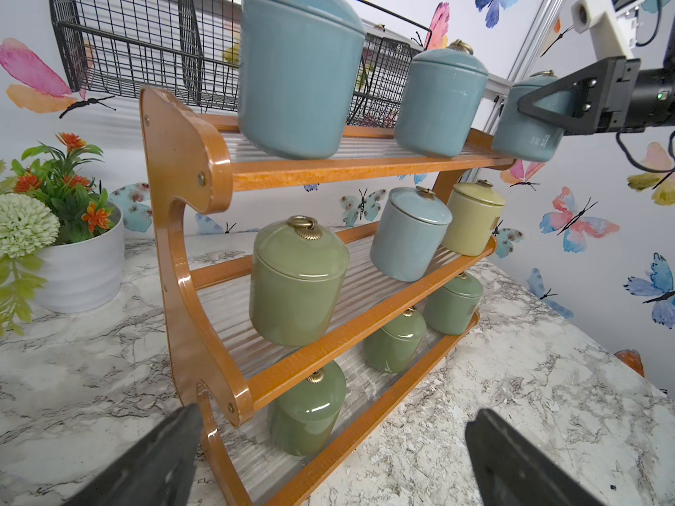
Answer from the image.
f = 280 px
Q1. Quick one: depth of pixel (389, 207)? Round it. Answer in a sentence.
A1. Pixel (389, 207) lies at roughly 34 cm from the camera.

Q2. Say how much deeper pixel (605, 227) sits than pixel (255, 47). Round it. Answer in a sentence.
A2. The camera's distance to pixel (605, 227) is greater than its distance to pixel (255, 47) by 52 cm.

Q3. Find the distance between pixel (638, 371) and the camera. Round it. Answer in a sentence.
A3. The camera is separated from pixel (638, 371) by 65 cm.

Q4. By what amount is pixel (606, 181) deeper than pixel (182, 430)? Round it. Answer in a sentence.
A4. Along the optical axis, pixel (606, 181) lies beyond pixel (182, 430) by 59 cm.

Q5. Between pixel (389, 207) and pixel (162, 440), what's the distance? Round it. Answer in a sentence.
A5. distance from pixel (389, 207) to pixel (162, 440) is roughly 30 cm

